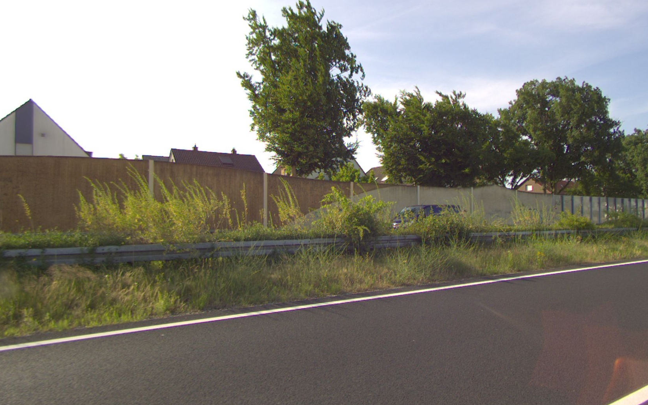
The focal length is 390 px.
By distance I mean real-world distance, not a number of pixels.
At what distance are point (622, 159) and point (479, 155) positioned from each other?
1963 inches

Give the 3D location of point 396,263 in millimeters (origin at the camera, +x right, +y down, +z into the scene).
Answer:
(1580, 1285, 8470)

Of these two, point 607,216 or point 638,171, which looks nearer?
point 607,216

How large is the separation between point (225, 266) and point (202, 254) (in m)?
0.92

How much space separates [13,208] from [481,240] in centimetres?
1809

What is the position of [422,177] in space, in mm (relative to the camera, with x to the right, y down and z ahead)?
(8842, -2210, 34883)

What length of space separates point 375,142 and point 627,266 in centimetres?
2989

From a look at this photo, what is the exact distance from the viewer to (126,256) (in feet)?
23.1

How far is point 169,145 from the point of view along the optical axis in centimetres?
4277

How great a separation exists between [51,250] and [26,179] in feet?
41.2

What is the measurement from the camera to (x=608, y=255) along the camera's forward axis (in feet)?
40.8

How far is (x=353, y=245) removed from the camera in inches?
384

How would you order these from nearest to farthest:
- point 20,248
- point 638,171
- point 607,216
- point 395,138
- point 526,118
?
point 20,248
point 607,216
point 395,138
point 526,118
point 638,171

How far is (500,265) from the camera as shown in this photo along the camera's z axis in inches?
376

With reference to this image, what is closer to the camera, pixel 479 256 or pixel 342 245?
pixel 342 245

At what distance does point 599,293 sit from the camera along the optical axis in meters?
6.78

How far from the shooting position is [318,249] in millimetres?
9178

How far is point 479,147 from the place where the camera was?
31.3 meters

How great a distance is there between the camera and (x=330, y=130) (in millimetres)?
30492

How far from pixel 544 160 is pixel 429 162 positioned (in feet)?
71.1

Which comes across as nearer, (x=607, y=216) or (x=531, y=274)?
(x=531, y=274)

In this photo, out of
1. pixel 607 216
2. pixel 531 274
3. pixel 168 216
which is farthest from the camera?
pixel 607 216

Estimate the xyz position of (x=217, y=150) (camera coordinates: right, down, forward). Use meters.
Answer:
(-12.68, -5.98, 45.49)
